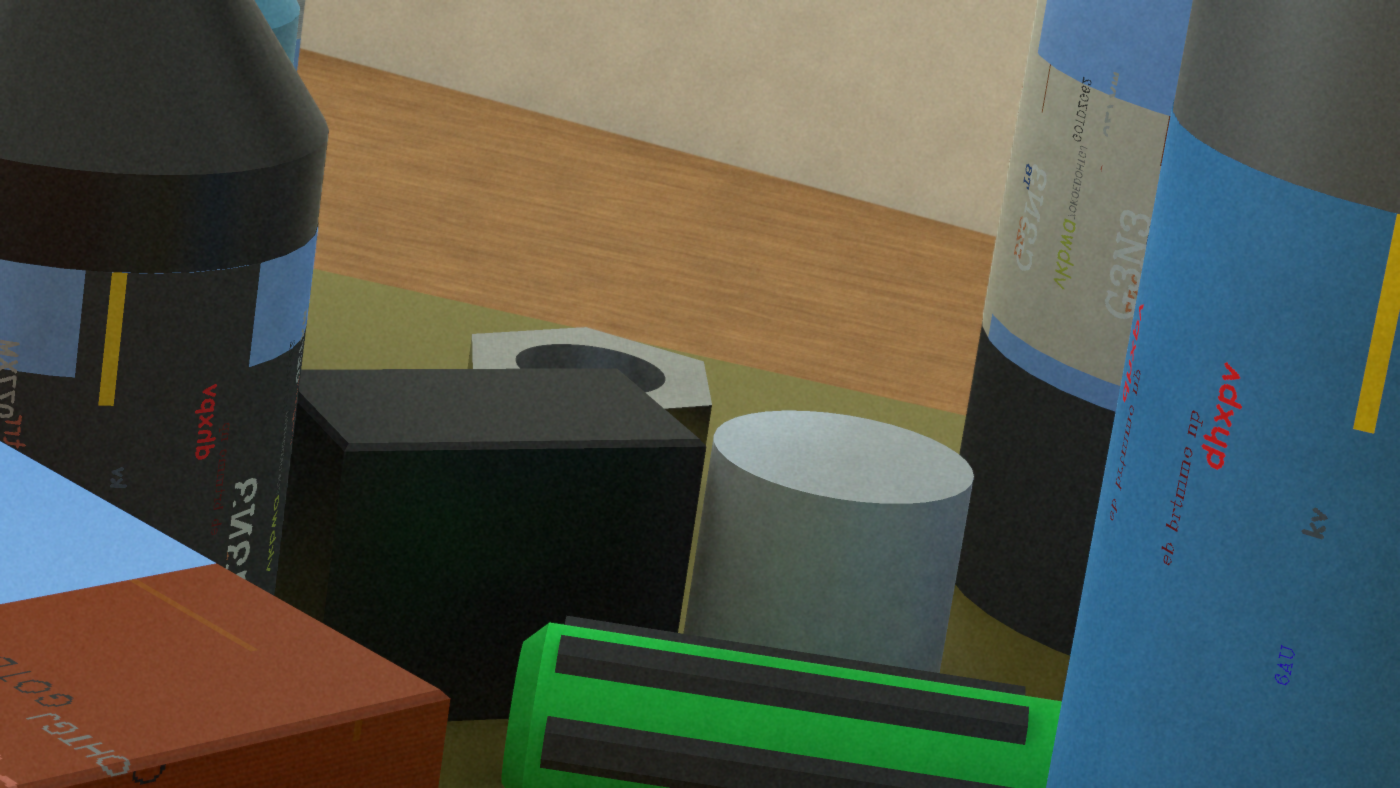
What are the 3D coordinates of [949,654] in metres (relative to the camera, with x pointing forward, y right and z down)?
(0.624, 0.038, 0.040)

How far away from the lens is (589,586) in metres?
0.57

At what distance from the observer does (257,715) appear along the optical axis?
37.8 centimetres

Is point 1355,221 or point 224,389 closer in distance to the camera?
point 1355,221

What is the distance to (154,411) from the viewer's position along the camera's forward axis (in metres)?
0.51

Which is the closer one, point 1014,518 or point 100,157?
point 100,157

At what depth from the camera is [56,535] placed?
414 mm

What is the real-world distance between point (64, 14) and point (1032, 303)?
0.19m

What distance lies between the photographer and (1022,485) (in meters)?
0.63

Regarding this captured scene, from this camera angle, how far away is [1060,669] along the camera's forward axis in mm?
625

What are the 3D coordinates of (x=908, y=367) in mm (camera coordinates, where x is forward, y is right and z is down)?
(3712, 188, -24)

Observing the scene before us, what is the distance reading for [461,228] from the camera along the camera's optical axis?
12.886ft

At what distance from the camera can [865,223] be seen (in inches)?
163.47

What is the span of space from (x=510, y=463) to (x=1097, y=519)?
111 millimetres

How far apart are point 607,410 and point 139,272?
0.10 m

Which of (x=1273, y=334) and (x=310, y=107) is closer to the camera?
(x=1273, y=334)

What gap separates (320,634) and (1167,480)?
107 millimetres
